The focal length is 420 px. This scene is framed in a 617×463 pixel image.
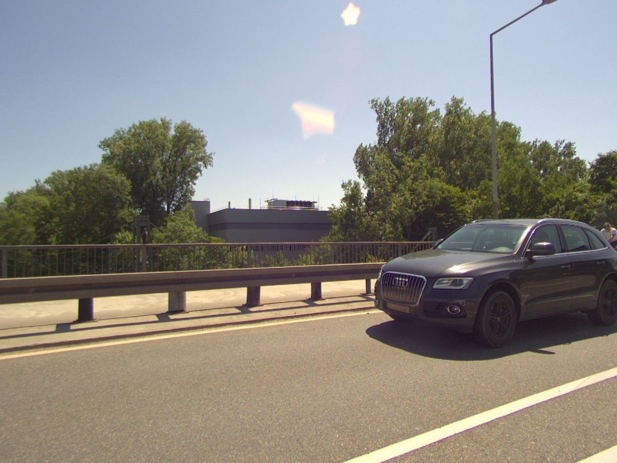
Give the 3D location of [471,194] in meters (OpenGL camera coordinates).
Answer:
(18.41, 3.99, -47.39)

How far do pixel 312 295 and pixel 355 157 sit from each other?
7210cm

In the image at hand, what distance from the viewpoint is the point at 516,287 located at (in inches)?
221

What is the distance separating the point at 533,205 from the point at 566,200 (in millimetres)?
9696

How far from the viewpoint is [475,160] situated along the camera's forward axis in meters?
60.3

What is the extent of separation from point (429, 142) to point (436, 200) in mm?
15479

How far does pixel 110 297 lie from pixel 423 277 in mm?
5635

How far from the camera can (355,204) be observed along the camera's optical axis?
4930 cm

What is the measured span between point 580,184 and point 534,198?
31.9 feet

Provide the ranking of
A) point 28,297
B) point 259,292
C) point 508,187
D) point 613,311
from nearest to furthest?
point 28,297
point 613,311
point 259,292
point 508,187

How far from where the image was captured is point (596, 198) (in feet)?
101

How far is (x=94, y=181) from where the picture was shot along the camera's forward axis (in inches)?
2994

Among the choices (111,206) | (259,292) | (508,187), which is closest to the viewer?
(259,292)

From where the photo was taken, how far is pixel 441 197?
53.5 m

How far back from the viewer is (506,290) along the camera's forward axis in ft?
18.0

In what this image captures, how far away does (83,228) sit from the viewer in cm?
7847

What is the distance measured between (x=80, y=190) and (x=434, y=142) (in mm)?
64303

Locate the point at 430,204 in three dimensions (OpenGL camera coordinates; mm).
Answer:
(14645, 3164, -50284)

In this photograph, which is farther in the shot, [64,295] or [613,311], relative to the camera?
[613,311]

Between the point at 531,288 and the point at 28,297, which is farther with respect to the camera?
the point at 531,288

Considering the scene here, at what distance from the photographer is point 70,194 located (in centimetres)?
7891

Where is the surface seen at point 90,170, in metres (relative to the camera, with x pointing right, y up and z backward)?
(-40.48, 10.86, -76.39)

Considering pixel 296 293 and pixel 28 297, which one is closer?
pixel 28 297
